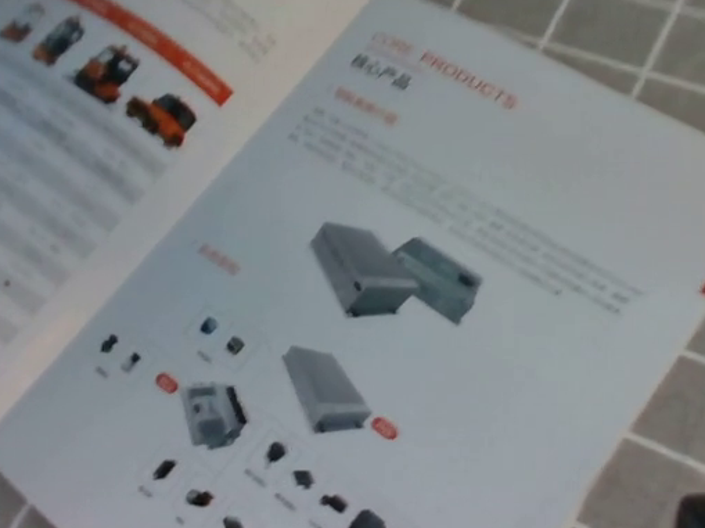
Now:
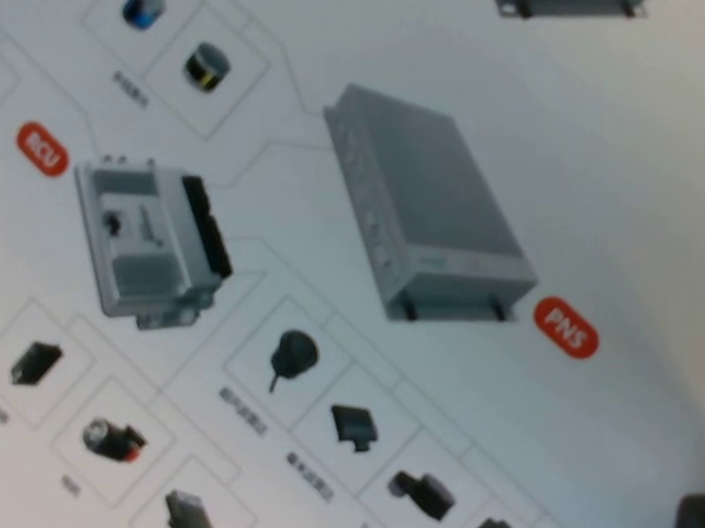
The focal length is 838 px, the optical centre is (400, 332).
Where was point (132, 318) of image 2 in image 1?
[205, 445]
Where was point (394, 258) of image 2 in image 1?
[314, 409]
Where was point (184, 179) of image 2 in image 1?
[227, 388]
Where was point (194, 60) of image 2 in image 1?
[230, 343]
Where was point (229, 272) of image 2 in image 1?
[246, 422]
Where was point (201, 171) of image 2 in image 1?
[234, 384]
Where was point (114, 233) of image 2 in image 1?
[197, 412]
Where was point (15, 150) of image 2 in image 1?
[155, 385]
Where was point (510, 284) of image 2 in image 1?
[361, 414]
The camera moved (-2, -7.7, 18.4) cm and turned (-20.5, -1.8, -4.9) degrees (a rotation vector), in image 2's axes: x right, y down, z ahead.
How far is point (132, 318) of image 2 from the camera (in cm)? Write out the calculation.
In image 1: (205, 445)
Lens distortion: small
Without the rotation = (205, 445) rotated by (20.5, 1.8, 4.9) degrees = (233, 125)
Parallax in y = 125 − 318 = -193 px
Pixels from centre = 125 − 332 = -207 px
Depth = (focal length × move down − pixels from centre × move ahead) / parallax = (838 × (-7.7) − (-207) × 18.4) / (-193) = (-6452.6 − (-3808.8)) / (-193) = -2643.8 / (-193) = 13.7 cm
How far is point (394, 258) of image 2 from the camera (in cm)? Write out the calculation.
In image 1: (314, 409)
Lens distortion: small
Without the rotation = (314, 409) rotated by (20.5, 1.8, 4.9) degrees = (345, 97)
Parallax in y = 97 − 258 = -161 px
Pixels from centre = 97 − 332 = -235 px
Depth = (focal length × move down − pixels from centre × move ahead) / parallax = (838 × (-7.7) − (-235) × 18.4) / (-161) = (-6452.6 − (-4324)) / (-161) = -2128.6 / (-161) = 13.2 cm
